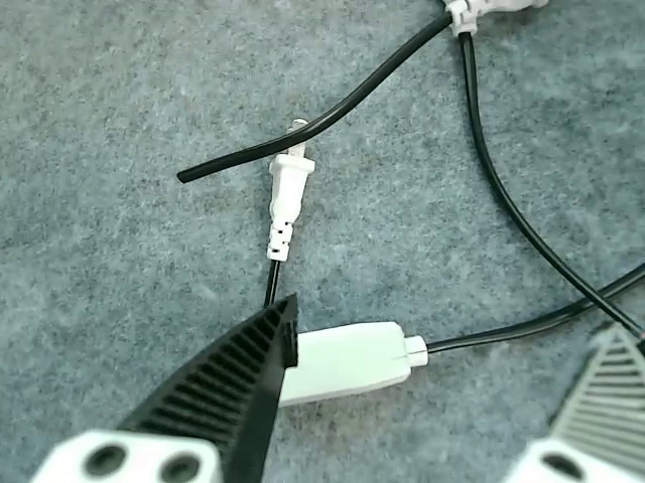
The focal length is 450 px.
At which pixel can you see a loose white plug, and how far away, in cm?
(287, 192), 16.6 cm

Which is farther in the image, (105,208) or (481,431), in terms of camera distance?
(105,208)

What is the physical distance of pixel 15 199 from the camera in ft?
0.666

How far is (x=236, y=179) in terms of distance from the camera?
0.188 metres

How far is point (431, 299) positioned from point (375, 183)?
0.049 m

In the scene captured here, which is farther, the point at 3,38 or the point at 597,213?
the point at 3,38

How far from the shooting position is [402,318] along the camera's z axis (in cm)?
16.7

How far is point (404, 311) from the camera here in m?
0.167

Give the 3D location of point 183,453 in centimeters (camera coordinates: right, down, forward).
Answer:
(-2.1, 3.2, 6.9)

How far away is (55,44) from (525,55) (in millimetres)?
211

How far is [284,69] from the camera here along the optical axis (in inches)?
7.69

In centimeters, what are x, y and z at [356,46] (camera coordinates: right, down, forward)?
(1.4, -8.2, 19.2)

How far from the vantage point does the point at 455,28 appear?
0.588ft

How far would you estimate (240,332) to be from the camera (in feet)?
0.355

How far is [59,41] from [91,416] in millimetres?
171

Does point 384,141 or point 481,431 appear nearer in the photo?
point 481,431

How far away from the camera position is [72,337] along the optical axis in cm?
18.5

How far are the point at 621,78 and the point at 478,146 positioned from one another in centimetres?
5.9
